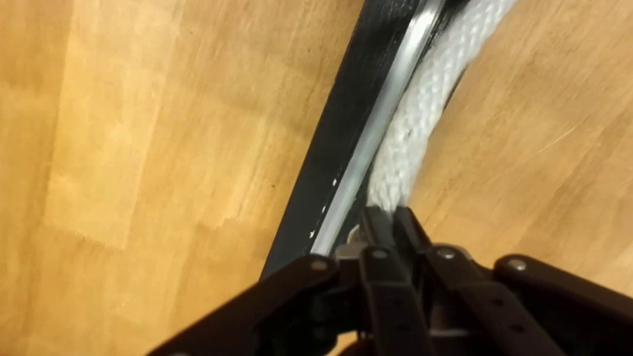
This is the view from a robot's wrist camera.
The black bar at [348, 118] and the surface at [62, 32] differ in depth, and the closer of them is the black bar at [348, 118].
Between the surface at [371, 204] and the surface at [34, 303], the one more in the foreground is the surface at [371, 204].
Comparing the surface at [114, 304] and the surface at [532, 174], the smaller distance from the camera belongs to the surface at [532, 174].
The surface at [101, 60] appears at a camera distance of 324 mm.
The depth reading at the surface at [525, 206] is 336 mm.
